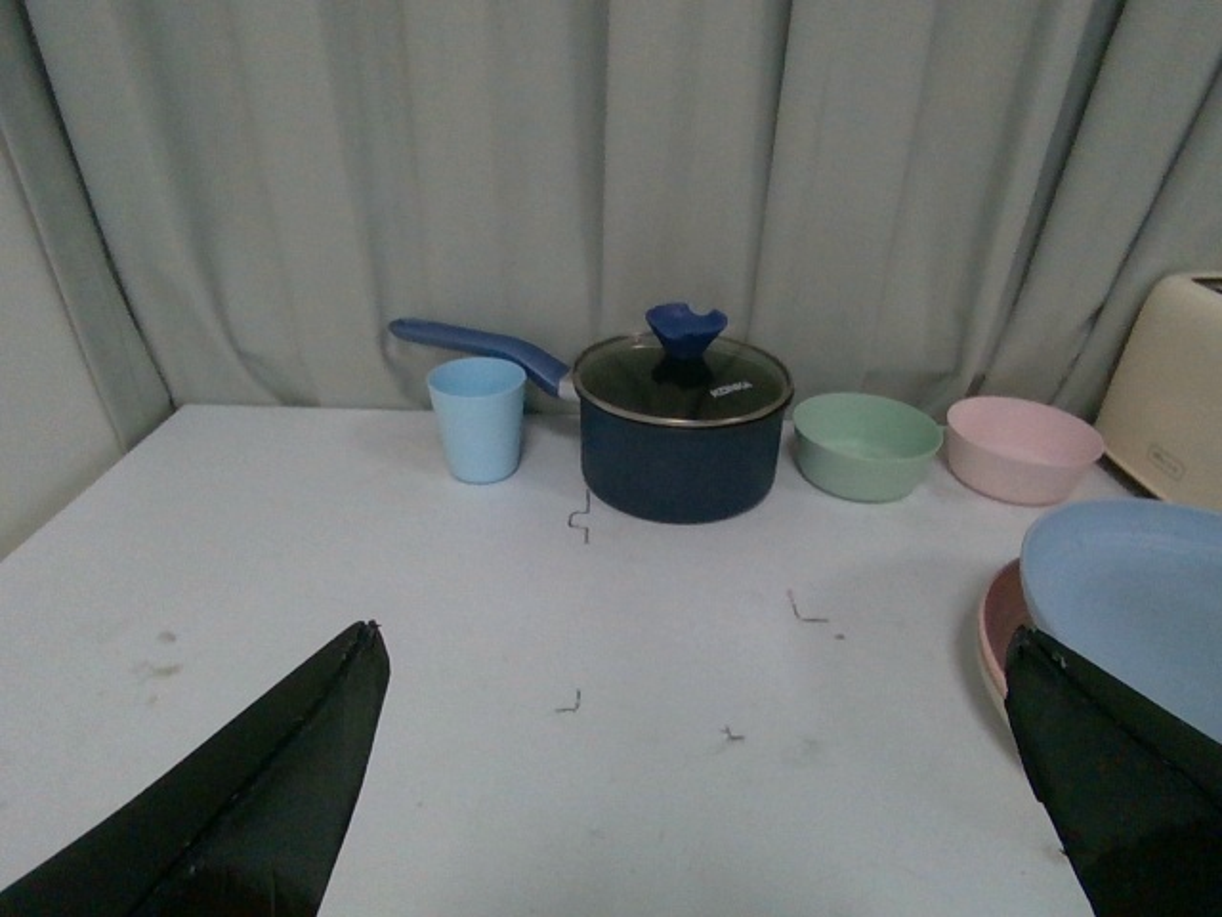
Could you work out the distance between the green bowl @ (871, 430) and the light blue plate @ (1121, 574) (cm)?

It's about 23.9 cm.

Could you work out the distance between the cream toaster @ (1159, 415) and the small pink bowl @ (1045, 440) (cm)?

It's about 8.5 cm.

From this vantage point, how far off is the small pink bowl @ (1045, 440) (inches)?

It's 26.0 in away.

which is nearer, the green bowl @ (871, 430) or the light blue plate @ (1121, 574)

The light blue plate is nearer.

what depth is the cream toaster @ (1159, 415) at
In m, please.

About 0.599 m.

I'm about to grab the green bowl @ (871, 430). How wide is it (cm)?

11.2 cm wide.

